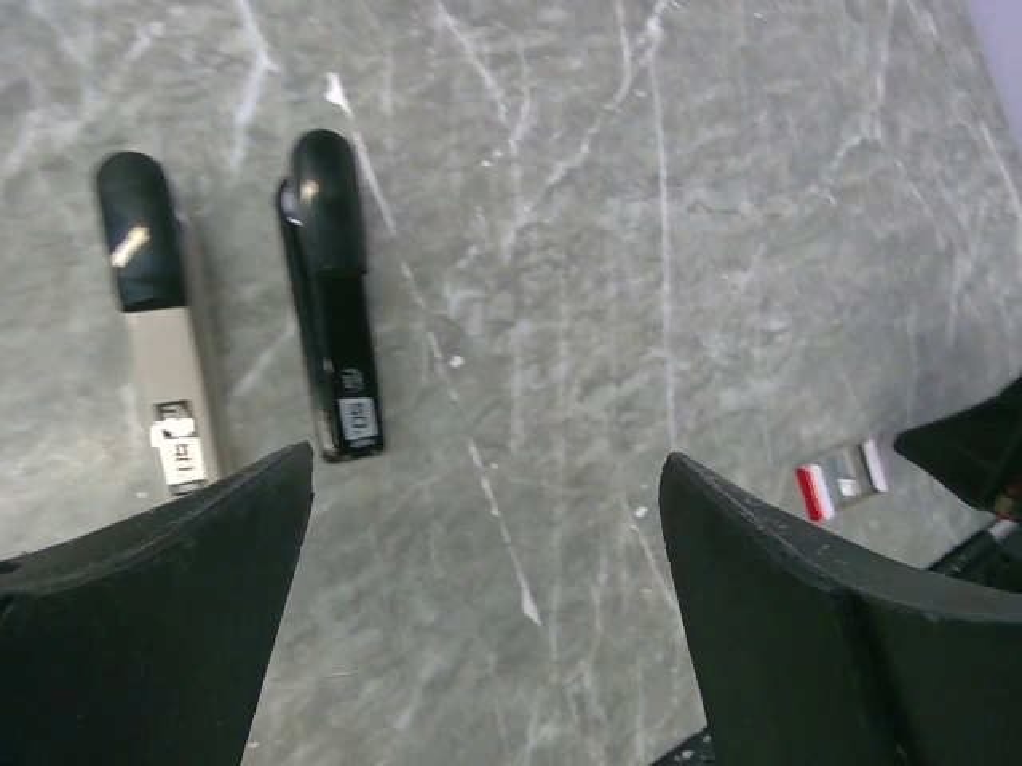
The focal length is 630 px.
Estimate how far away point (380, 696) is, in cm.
30.8
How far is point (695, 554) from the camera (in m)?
0.12
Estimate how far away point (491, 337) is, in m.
0.35
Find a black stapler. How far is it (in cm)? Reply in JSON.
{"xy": [316, 198], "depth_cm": 26.4}
